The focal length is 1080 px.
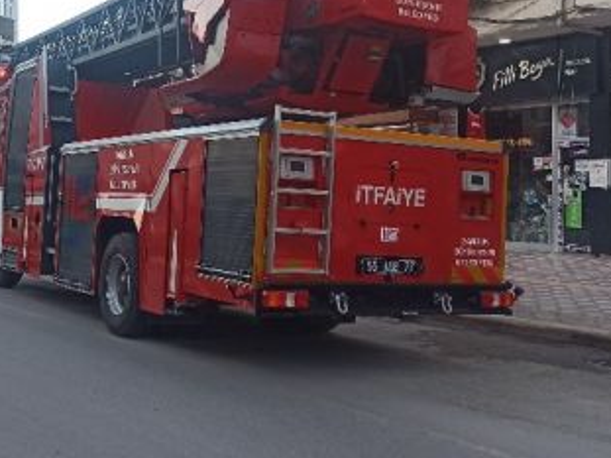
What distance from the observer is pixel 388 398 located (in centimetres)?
816

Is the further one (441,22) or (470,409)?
(441,22)

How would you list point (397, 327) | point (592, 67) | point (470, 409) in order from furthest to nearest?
point (592, 67)
point (397, 327)
point (470, 409)

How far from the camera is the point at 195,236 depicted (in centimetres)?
942

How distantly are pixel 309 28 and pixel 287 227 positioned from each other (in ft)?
7.03

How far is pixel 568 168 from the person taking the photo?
68.8 ft

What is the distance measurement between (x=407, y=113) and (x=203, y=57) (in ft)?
6.66

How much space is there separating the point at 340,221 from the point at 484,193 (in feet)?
5.43

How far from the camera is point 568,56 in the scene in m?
20.6

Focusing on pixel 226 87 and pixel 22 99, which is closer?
pixel 226 87

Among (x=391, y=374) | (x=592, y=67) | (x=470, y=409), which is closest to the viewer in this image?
(x=470, y=409)

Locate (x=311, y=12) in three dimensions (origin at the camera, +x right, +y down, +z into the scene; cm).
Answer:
(5, -196, 973)

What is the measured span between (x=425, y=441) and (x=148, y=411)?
6.25ft

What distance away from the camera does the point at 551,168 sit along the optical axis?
21364 millimetres

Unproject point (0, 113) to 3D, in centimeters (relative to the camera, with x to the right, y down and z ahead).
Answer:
(-431, -164, 1488)

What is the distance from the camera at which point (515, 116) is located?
72.9ft

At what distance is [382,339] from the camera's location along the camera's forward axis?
1150cm

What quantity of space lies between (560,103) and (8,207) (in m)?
11.3

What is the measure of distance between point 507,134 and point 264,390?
15035 mm

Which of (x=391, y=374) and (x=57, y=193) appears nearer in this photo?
(x=391, y=374)

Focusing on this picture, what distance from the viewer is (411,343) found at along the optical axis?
11.3m

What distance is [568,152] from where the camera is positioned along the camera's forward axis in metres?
21.0

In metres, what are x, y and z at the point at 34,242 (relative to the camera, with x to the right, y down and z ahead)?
(-3.41, 0.18, 13.33)
